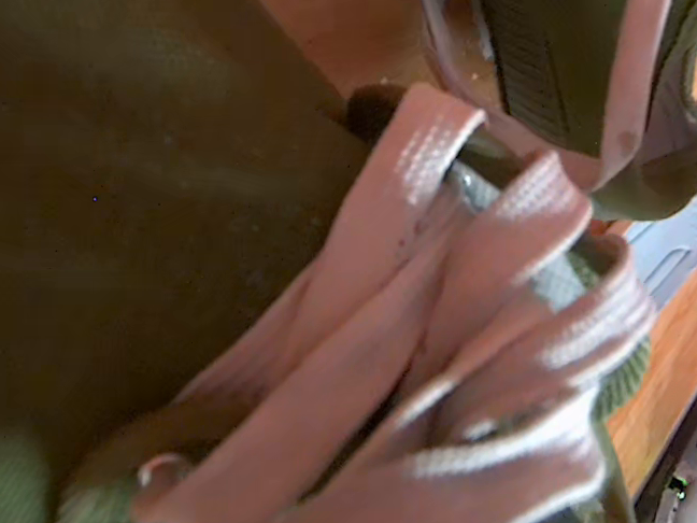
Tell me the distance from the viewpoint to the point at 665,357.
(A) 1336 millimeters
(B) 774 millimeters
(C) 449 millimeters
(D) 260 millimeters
(C) 449 millimeters
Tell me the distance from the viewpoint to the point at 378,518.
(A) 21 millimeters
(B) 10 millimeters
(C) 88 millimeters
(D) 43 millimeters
(C) 88 millimeters
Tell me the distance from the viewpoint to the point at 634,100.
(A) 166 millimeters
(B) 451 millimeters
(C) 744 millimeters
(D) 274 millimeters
(A) 166 millimeters
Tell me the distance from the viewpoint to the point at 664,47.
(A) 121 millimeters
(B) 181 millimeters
(B) 181 millimeters
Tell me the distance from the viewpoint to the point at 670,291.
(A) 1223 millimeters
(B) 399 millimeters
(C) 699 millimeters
(B) 399 millimeters
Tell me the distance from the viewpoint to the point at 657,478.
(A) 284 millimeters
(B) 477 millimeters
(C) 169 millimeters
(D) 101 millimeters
(B) 477 millimeters
